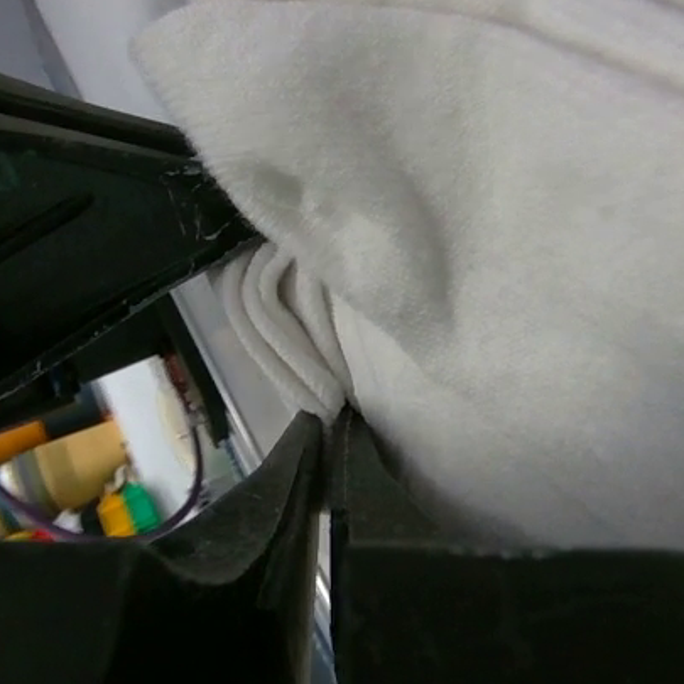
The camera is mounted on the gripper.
Centering the tool tip on the plain white fabric sock at x=581, y=206 calls for a sideways translation of 27 millimeters right.
